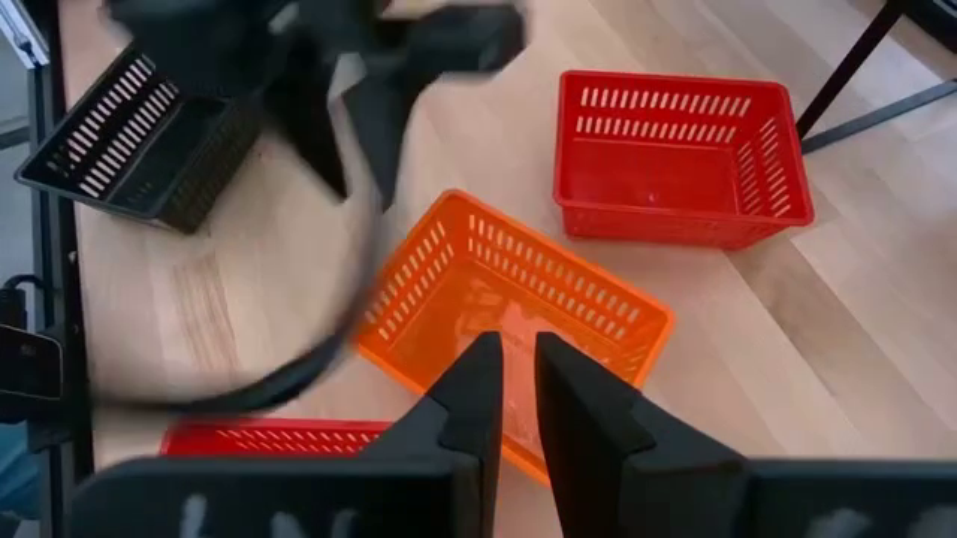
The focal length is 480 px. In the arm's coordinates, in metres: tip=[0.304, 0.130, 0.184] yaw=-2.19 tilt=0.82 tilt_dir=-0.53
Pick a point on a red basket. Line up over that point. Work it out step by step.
Red basket: at (679, 166)
Spot straight below the gripper: (525, 442)
Error right in the image ≈ 0.124 m
Error up in the image ≈ 0.198 m
Image right, in the arm's axes = (cos(yaw), sin(yaw)) = (cos(-2.19), sin(-2.19)) = (-0.580, -0.814)
Image up, in the arm's axes = (-sin(yaw), cos(yaw)) = (0.814, -0.580)
Move = error right × image right + error up × image up = 0.124 × (-0.580, -0.814) + 0.198 × (0.814, -0.580) = (0.089, -0.216) m
New position = tip + move = (0.304, 0.130) + (0.089, -0.216) = (0.393, -0.086) m
Distance to move = √(0.089² + (-0.216)²) = 0.234 m
Already lined up (within 0.02 m)? 0.234 ≥ 0.02, so no
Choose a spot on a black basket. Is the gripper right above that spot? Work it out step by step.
Black basket: at (141, 156)
Spot straight below the gripper: (525, 442)
Error right in the image ≈ -0.304 m
Error up in the image ≈ 0.220 m
Image right, in the arm's axes = (cos(yaw), sin(yaw)) = (cos(-2.19), sin(-2.19)) = (-0.580, -0.814)
Image up, in the arm's axes = (-sin(yaw), cos(yaw)) = (0.814, -0.580)
Move = error right × image right + error up × image up = -0.304 × (-0.580, -0.814) + 0.220 × (0.814, -0.580) = (0.355, 0.120) m
New position = tip + move = (0.304, 0.130) + (0.355, 0.120) = (0.659, 0.250) m
Distance to move = √(0.355² + 0.120²) = 0.375 m
Lined up (within 0.02 m)? 0.375 ≥ 0.02, so no
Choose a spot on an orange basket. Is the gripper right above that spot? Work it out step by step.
Orange basket: at (476, 277)
Spot straight below the gripper: (525, 442)
Error right in the image ≈ -0.030 m
Error up in the image ≈ 0.108 m
Image right, in the arm's axes = (cos(yaw), sin(yaw)) = (cos(-2.19), sin(-2.19)) = (-0.580, -0.814)
Image up, in the arm's axes = (-sin(yaw), cos(yaw)) = (0.814, -0.580)
Move = error right × image right + error up × image up = -0.030 × (-0.580, -0.814) + 0.108 × (0.814, -0.580) = (0.105, -0.038) m
New position = tip + move = (0.304, 0.130) + (0.105, -0.038) = (0.409, 0.092) m
Distance to move = √(0.105² + (-0.038)²) = 0.112 m
Lined up (within 0.02 m)? 0.112 ≥ 0.02, so no
